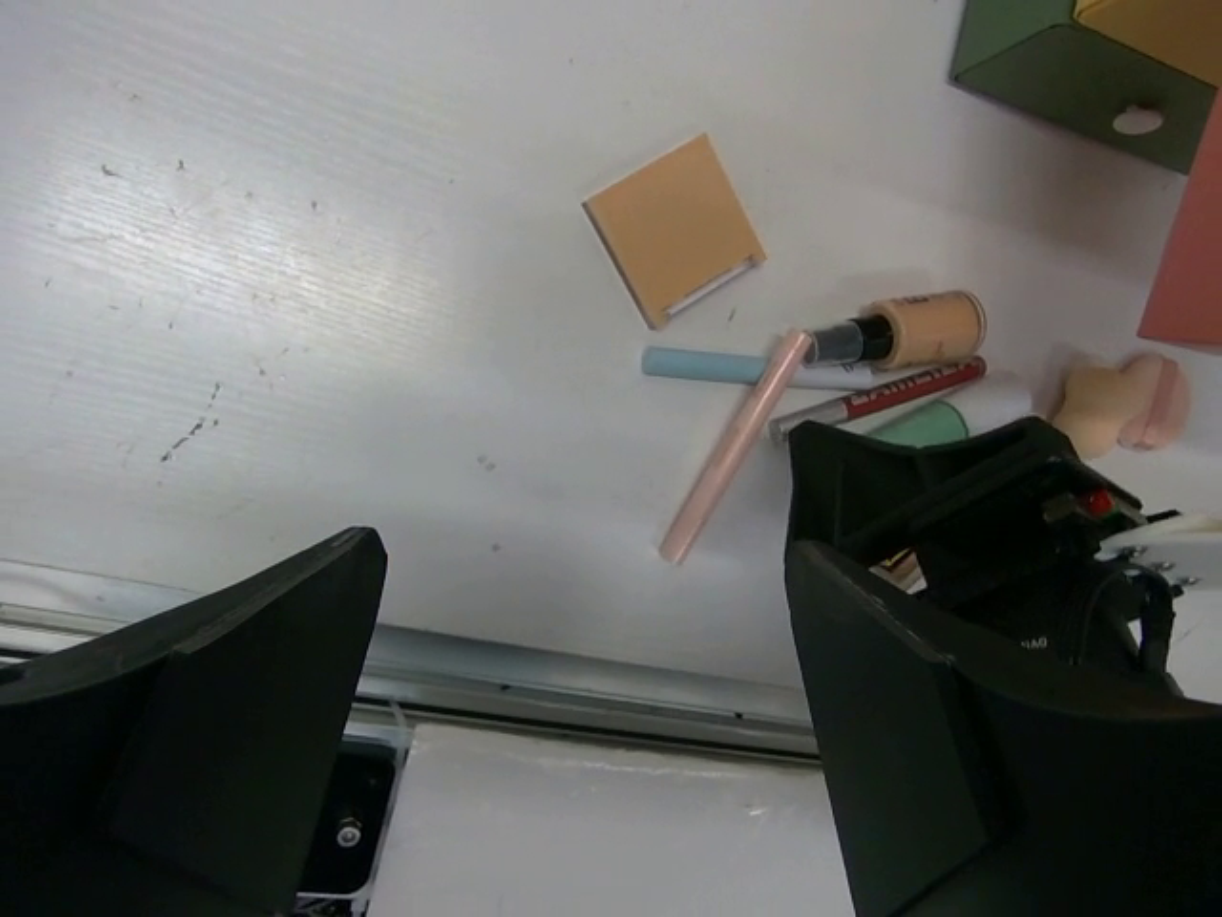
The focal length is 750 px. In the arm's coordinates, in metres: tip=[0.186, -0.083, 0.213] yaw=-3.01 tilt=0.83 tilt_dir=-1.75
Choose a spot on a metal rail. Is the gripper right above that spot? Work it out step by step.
Metal rail: pixel (575, 669)
Spot straight below the gripper: (457, 455)
Error right in the image: about 0.058 m
Error up in the image: about -0.111 m
Image right, in the arm's axes = (cos(yaw), sin(yaw)) = (cos(-3.01), sin(-3.01)) = (-0.991, -0.131)
Image up, in the arm's axes = (-sin(yaw), cos(yaw)) = (0.131, -0.991)
Move = error right * image right + error up * image up = 0.058 * (-0.991, -0.131) + (-0.111) * (0.131, -0.991) = (-0.072, 0.102) m
New position = tip + move = (0.186, -0.083) + (-0.072, 0.102) = (0.114, 0.019) m
Length of the move = sqrt((-0.072)^2 + 0.102^2) = 0.125 m
Lined up (within 0.02 m)? 0.125 >= 0.02, so no
